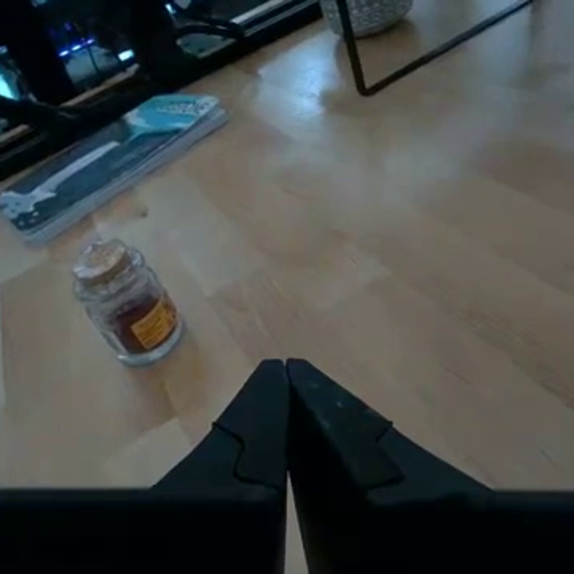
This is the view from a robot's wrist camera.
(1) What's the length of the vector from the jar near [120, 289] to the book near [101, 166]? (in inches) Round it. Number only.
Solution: 10
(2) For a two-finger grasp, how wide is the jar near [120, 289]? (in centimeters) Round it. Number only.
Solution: 4
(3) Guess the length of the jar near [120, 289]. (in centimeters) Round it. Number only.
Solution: 7
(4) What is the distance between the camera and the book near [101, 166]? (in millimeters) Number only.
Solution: 480
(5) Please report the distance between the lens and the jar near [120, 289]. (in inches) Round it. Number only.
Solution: 10
